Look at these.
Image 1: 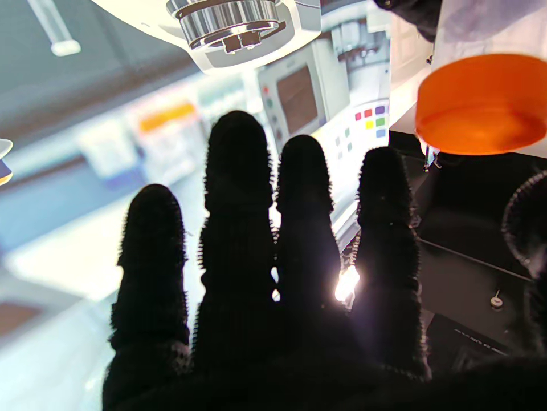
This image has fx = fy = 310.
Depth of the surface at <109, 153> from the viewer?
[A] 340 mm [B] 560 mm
[B]
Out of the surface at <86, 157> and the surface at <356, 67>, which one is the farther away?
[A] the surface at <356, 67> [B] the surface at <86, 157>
[A]
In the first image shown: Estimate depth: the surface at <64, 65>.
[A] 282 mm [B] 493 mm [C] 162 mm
[B]
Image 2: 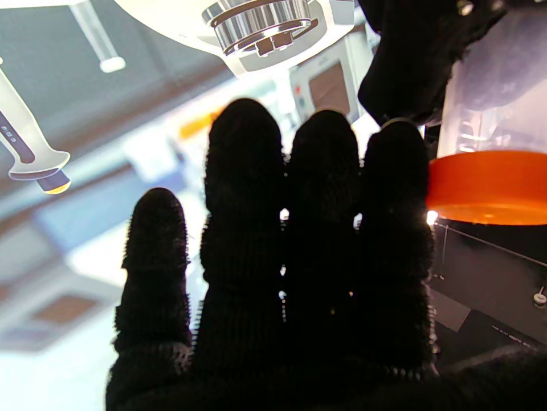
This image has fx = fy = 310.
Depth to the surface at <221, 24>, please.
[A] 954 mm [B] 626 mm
[B]
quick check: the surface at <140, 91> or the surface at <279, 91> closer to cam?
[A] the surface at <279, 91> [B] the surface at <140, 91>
[B]
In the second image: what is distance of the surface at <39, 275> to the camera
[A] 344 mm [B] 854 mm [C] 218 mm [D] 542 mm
[D]
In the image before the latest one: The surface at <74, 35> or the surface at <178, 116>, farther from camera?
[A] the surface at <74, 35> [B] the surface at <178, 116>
[B]
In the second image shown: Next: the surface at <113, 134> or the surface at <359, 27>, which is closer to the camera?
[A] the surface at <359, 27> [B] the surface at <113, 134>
[B]
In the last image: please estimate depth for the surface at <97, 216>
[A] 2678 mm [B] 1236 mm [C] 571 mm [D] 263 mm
[C]
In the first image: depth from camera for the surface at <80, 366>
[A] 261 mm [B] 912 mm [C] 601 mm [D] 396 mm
[C]
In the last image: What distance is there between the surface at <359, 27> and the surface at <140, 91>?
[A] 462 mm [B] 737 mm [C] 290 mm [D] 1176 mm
[B]
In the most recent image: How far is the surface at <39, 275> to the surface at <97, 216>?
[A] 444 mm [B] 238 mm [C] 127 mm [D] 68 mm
[C]
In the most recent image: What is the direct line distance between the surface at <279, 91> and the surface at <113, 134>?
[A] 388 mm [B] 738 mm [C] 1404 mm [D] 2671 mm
[A]
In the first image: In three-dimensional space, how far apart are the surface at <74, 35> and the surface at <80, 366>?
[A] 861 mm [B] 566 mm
[B]
